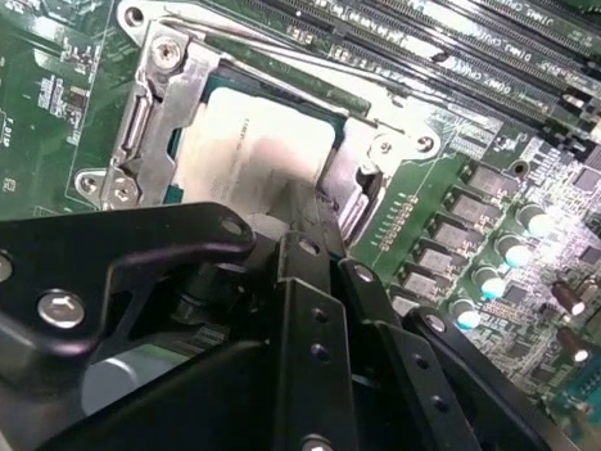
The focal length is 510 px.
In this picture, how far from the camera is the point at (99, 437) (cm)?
6.0 cm.
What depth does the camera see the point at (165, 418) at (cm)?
6.7 cm.
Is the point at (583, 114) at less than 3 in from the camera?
No.
